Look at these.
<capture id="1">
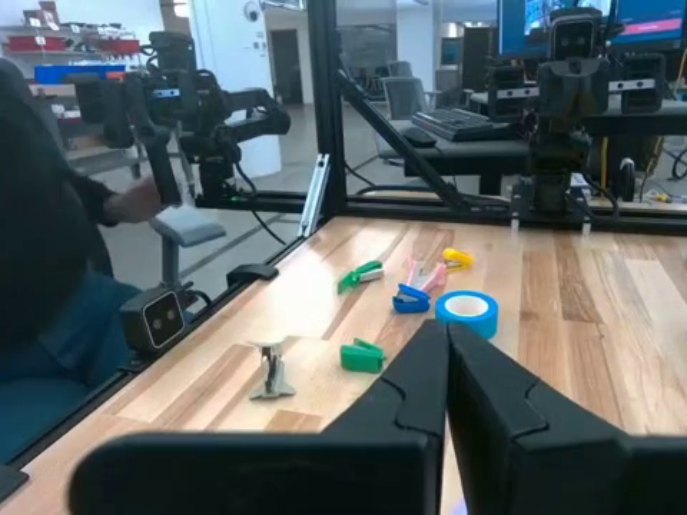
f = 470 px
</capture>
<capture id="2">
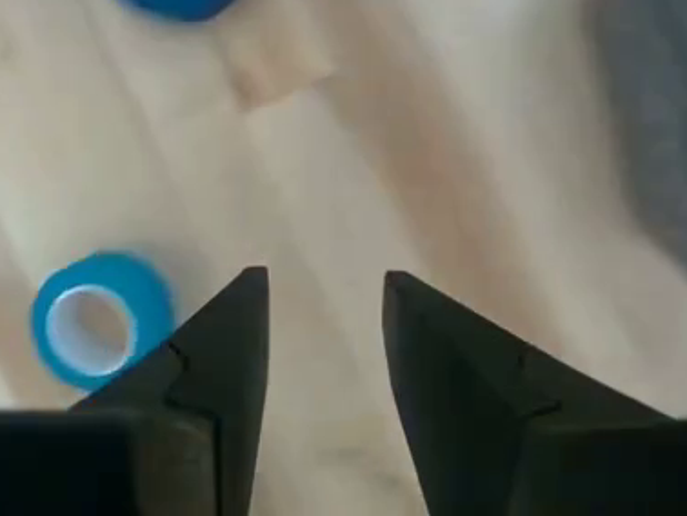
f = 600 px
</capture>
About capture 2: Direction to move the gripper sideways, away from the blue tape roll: right.
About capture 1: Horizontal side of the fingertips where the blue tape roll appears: right
